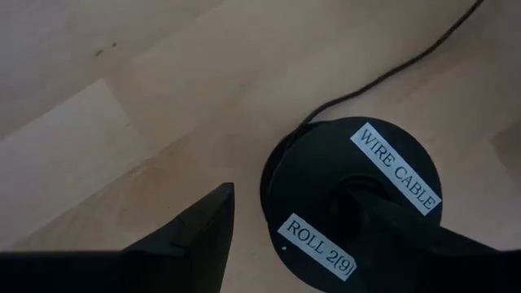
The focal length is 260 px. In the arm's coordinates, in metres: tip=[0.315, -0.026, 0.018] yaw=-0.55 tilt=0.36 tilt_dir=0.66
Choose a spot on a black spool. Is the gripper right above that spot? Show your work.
Black spool: at (350, 199)
Where the gripper would land: (286, 194)
Offset right in the picture ≈ 0.019 m
Offset up in the picture ≈ 0.002 m
Picture right, in the arm's axes = (cos(yaw), sin(yaw)) = (cos(-0.55), sin(-0.55)) = (0.853, -0.523)
Picture up, in the arm's axes = (-sin(yaw), cos(yaw)) = (0.523, 0.853)
Move = offset right × picture right + offset up × picture up = 0.019 × (0.853, -0.523) + 0.002 × (0.523, 0.853) = (0.017, -0.008) m
Target = tip + move = (0.315, -0.026) + (0.017, -0.008) = (0.332, -0.034) m
Length of the move = √(0.017² + (-0.008)²) = 0.019 m
Lined up (within 0.02 m)? 0.019 < 0.02, so yes
